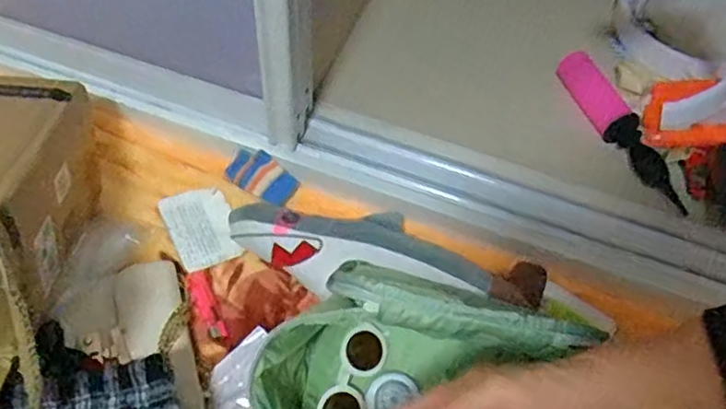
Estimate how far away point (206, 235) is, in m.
0.756
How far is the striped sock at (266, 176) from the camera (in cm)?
78.5
